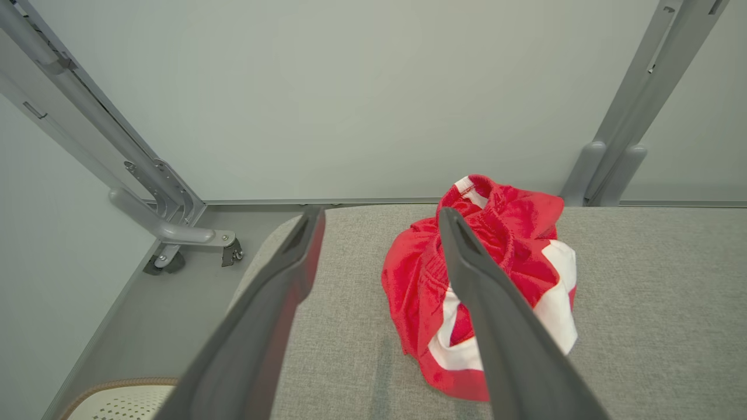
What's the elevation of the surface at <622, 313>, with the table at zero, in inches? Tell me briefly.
Relative to the table, the height of the surface at <622, 313> is 0.0 inches.
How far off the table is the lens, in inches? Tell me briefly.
The camera is 9.9 inches above the table.
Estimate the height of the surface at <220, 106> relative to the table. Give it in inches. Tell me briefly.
Measured up from the table, the surface at <220, 106> is at 1.4 inches.
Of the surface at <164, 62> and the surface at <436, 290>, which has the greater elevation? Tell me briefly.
The one that's higher is the surface at <164, 62>.
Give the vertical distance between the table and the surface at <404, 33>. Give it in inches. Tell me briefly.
Measured up from the table, the surface at <404, 33> is at 5.1 inches.
